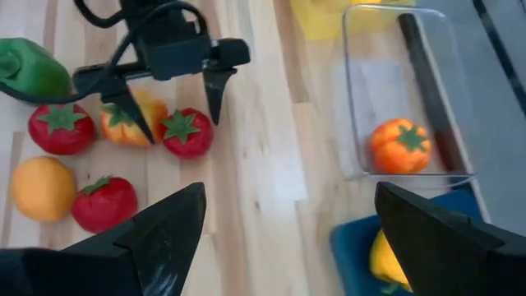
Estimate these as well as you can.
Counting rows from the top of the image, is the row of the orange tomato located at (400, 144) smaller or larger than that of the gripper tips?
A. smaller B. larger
A

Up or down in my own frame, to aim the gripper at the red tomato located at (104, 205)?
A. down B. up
A

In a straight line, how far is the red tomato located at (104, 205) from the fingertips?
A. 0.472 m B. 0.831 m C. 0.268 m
C

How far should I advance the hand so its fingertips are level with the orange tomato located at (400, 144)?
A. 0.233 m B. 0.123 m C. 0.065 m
A

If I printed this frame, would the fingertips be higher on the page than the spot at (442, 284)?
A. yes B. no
A

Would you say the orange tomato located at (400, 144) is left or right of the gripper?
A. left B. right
B

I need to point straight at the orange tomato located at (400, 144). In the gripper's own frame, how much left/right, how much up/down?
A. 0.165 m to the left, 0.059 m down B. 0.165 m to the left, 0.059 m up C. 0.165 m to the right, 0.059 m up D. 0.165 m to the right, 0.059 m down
D

